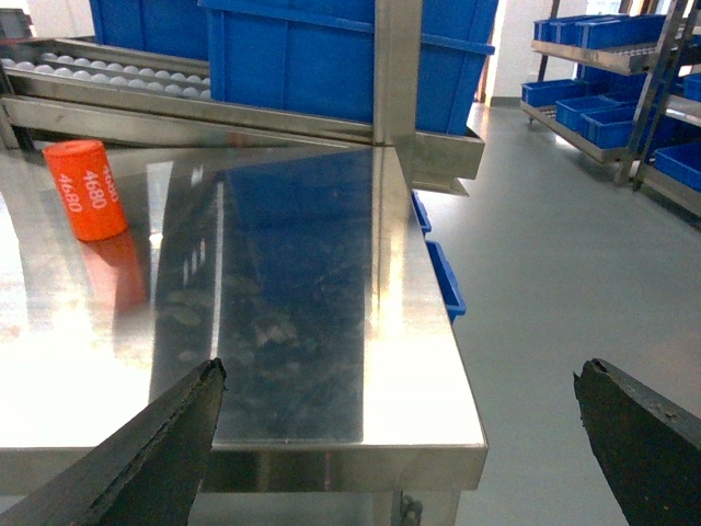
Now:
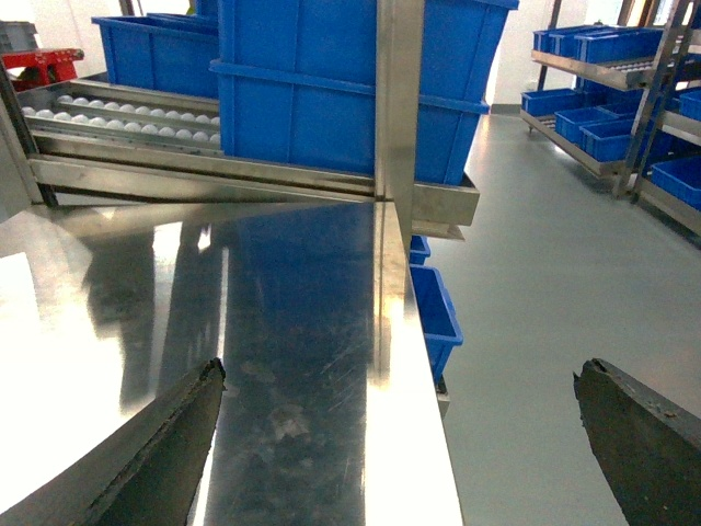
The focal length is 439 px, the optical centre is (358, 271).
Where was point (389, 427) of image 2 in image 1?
[390, 333]
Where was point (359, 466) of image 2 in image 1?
[356, 369]
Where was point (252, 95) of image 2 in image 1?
[243, 35]
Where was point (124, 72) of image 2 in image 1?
[112, 34]
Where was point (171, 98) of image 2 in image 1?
[161, 58]
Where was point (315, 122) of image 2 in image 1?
[311, 64]
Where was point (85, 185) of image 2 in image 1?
[64, 128]
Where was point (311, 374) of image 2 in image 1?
[301, 286]
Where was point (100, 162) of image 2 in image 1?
[80, 104]
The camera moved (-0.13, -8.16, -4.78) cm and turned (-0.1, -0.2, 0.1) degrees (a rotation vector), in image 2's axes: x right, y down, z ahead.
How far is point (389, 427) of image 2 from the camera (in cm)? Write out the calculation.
Match in image 1: (390, 333)
Lens distortion: small
Corrected for the turn = (390, 333) rotated by (0.1, 0.2, -0.1) degrees = (392, 332)
Shift in y = 332 - 427 = -95 px
Pixels from centre = 332 - 271 = 61 px
Depth = (focal length * move down - pixels from centre * move ahead) / shift = (439 * (-8.16) - 61 * (-4.78)) / (-95) = (-3582.24 - (-291.58)) / (-95) = -3290.66 / (-95) = 34.6 cm
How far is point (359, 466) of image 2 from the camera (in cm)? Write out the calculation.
Match in image 1: (356, 369)
Lens distortion: small
Corrected for the turn = (356, 369) rotated by (0.1, 0.2, -0.1) degrees = (358, 368)
Shift in y = 368 - 466 = -98 px
Pixels from centre = 368 - 271 = 97 px
Depth = (focal length * move down - pixels from centre * move ahead) / shift = (439 * (-8.16) - 97 * (-4.78)) / (-98) = (-3582.24 - (-463.66)) / (-98) = -3118.58 / (-98) = 31.8 cm
